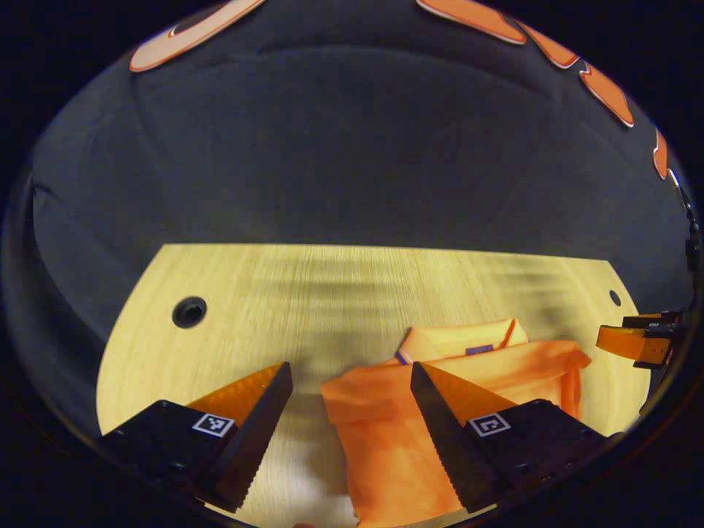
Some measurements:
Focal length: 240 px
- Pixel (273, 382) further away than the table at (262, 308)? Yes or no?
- No
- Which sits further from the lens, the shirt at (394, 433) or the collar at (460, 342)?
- The collar
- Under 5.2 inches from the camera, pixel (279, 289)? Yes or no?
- No
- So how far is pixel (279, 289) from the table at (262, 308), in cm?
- 3.9 centimetres
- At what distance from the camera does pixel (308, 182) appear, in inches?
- 10.3 inches
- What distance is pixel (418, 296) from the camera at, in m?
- 0.295 metres
